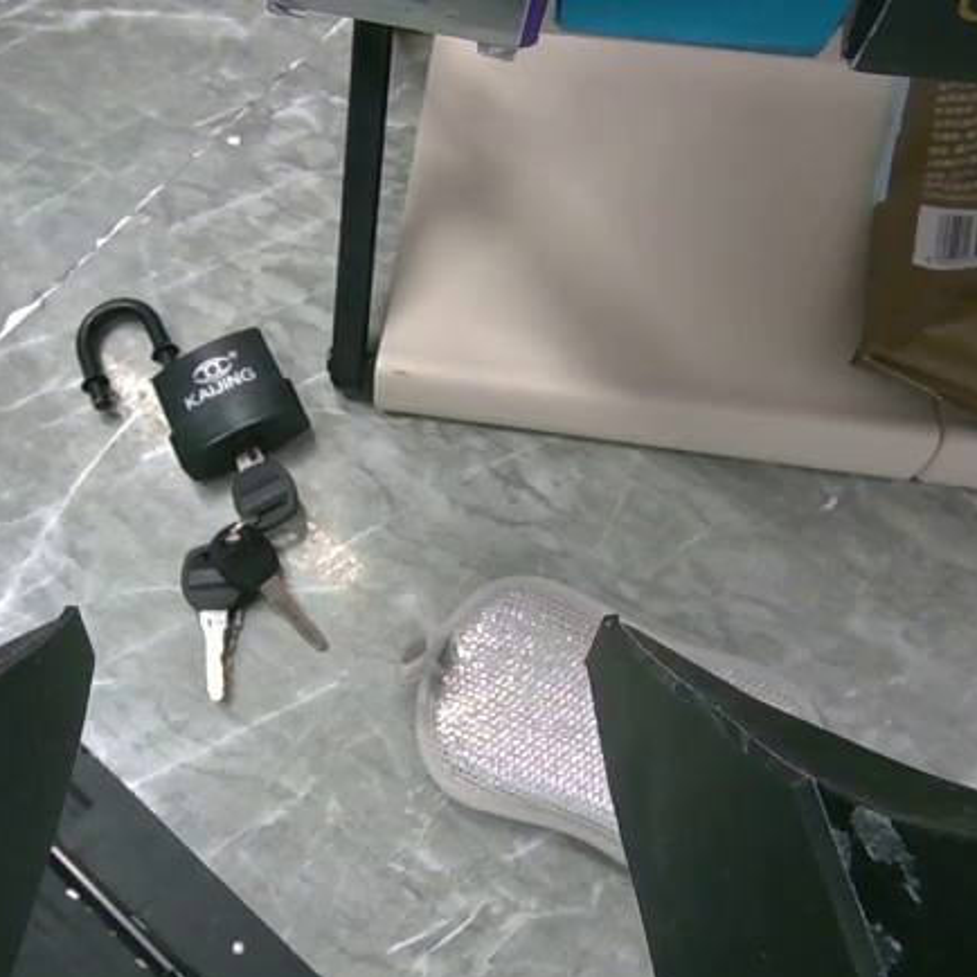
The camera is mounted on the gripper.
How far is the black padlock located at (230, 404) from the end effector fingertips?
It measures 23.6 centimetres.
